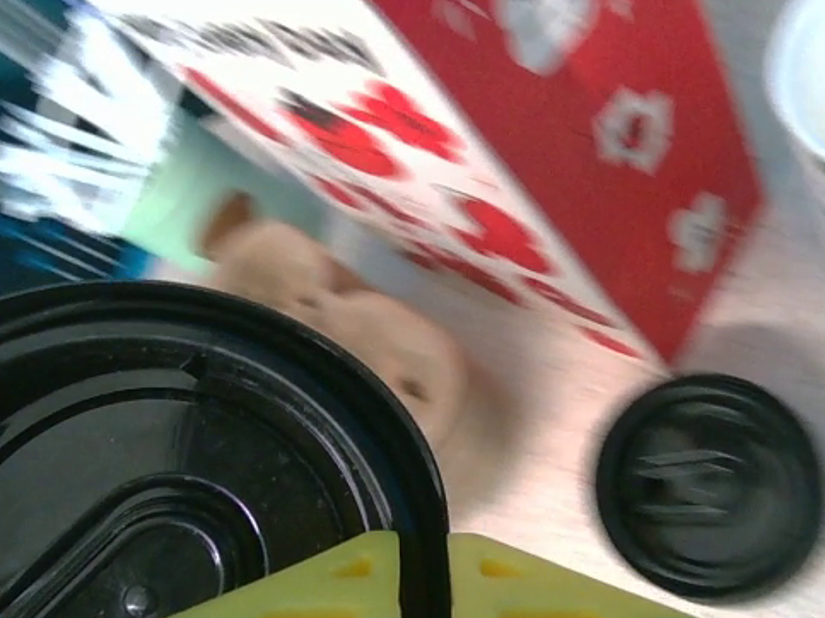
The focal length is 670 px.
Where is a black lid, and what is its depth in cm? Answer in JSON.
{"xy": [707, 470], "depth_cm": 27.7}
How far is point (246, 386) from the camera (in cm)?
9.7
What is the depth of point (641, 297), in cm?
29.2
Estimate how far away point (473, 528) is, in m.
0.38
